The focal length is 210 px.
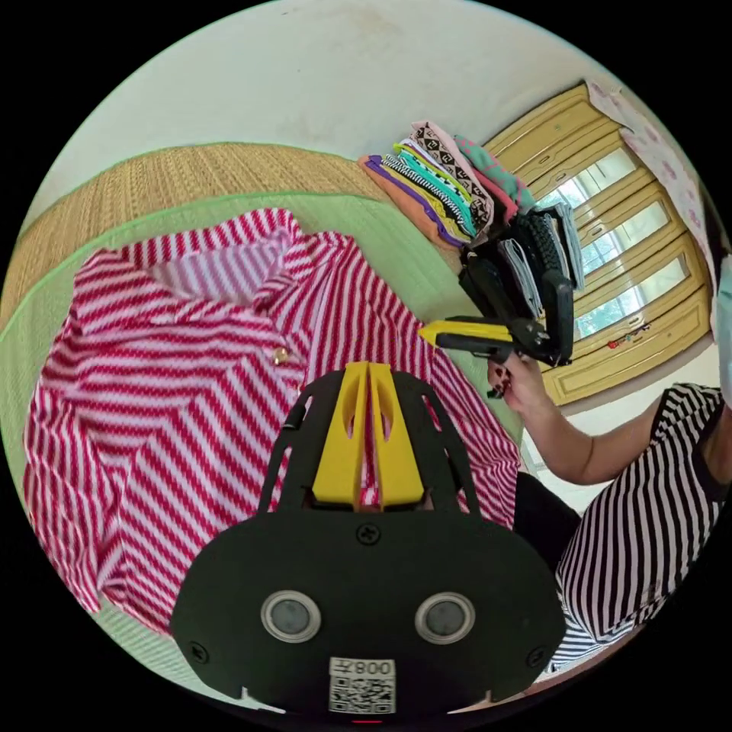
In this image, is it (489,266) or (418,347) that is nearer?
(418,347)

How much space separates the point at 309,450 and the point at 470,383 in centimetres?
32.5

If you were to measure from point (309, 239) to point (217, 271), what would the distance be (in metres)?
0.133

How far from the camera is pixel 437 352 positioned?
1.049ft

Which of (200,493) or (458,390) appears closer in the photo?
(200,493)

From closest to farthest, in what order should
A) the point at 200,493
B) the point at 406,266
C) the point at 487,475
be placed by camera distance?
the point at 200,493
the point at 487,475
the point at 406,266

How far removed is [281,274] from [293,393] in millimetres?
133

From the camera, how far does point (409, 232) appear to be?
0.463m

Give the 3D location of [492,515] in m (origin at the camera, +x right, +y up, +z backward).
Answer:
(0.189, -0.216, -0.254)

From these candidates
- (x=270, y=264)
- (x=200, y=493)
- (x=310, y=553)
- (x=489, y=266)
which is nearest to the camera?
(x=310, y=553)

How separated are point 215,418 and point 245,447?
0.032 metres

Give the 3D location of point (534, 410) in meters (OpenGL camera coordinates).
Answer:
(0.236, -0.053, -0.251)

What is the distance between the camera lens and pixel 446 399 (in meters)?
0.301

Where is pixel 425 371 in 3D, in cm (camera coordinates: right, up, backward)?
(7.7, 0.3, -29.0)

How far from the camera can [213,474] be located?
0.125m

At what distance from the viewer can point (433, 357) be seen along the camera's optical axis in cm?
31.1

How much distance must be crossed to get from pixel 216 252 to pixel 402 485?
26.6cm

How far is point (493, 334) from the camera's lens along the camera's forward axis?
216 millimetres

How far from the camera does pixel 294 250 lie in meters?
0.216

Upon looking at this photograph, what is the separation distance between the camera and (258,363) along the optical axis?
17.4cm

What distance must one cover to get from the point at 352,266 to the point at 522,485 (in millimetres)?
521

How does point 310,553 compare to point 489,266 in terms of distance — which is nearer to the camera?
point 310,553

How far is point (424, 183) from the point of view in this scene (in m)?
0.448
